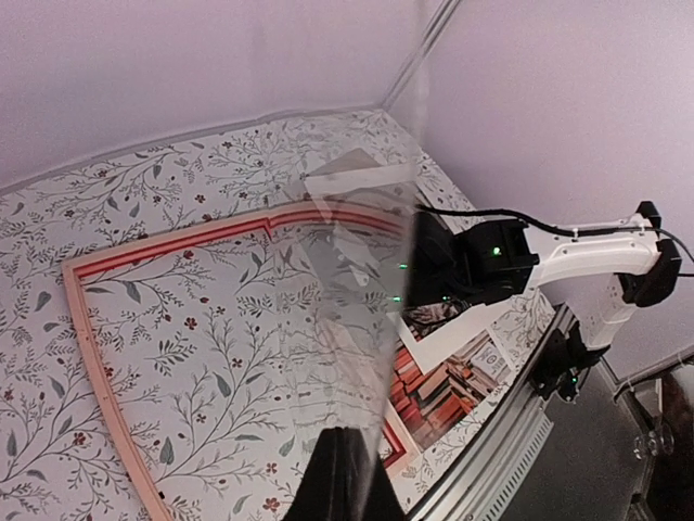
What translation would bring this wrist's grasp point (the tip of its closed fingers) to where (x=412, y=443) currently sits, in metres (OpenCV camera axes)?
(0.098, 0.217, 0.384)

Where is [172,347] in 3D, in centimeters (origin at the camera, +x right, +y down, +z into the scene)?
(-21.4, 11.6, 42.1)

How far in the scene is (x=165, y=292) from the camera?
455 mm

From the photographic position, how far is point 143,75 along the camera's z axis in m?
0.469

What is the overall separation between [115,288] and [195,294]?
0.113 m

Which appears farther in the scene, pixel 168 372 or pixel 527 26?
pixel 527 26

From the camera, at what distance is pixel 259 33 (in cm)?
54.9

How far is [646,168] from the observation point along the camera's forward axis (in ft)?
1.907

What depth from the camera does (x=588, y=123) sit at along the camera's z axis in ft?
2.123

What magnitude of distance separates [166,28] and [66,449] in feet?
1.863

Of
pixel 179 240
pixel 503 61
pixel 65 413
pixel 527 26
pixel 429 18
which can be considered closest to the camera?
pixel 65 413

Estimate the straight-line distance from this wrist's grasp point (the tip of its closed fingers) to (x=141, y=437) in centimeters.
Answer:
37.7

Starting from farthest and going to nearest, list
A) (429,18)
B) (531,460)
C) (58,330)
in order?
(429,18), (531,460), (58,330)

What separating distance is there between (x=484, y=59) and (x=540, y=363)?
0.708 m

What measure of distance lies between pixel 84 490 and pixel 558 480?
76.0 centimetres

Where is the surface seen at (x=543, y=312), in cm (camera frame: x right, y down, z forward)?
(46.9, 13.3, 77.5)

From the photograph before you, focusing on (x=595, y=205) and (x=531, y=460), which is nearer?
(x=531, y=460)

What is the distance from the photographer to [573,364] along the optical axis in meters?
0.620

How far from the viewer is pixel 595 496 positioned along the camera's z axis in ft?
1.769

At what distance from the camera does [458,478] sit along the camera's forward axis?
472 mm

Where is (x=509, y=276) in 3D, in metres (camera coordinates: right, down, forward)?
(0.173, 0.022, 0.359)

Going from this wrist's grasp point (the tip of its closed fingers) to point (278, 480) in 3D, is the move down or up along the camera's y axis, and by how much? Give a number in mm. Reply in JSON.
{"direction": "down", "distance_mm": 218}

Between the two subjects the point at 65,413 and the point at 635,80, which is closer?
the point at 65,413

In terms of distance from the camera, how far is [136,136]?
1.821ft

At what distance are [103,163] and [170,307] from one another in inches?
11.27

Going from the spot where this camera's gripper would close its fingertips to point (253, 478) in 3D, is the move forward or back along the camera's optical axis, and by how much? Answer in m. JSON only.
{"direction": "forward", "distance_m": 0.280}

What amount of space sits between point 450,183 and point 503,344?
423mm
